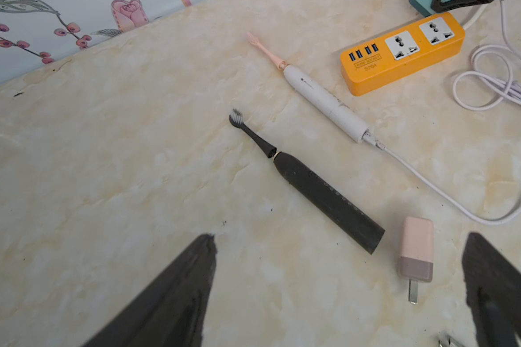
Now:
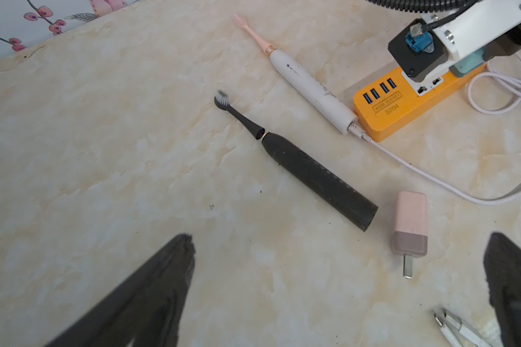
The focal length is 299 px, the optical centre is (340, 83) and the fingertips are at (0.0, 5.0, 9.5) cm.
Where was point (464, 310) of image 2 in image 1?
[468, 338]
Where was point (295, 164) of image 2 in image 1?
[305, 185]
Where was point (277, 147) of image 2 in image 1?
[288, 166]
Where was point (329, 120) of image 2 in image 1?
[344, 130]
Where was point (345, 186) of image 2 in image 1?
[353, 208]
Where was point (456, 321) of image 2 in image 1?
out of view
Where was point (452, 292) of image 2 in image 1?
[457, 319]
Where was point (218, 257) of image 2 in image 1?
[229, 273]
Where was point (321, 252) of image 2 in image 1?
[328, 272]
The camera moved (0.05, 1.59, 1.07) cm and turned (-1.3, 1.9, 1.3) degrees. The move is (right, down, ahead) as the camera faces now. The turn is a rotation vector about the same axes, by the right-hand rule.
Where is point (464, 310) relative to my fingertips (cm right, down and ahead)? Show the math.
Match in image 1: (468, 338)
Lens distortion: small, but non-square pixels can throw off triangulation
Estimated depth ≈ 25.0 cm
Right of the camera ≈ 10.4 cm
Down from the camera ≈ 17.8 cm
Offset = (right, down, depth) − fingertips = (10.4, 17.8, 25.0) − (0.0, 5.0, 9.5) = (10.4, 12.8, 15.5) cm
Between the fingers? no
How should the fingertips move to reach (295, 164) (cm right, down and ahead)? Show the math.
Match in image 1: (305, 185)
Lens distortion: small, but non-square pixels can throw off triangulation
Estimated depth ≈ 29.5 cm
Right of the camera ≈ -4.5 cm
Down from the camera ≈ 7.6 cm
Offset = (right, down, depth) − fingertips = (-4.5, 7.6, 29.5) − (0.0, 5.0, 9.5) = (-4.5, 2.6, 20.0) cm
Between the fingers? no
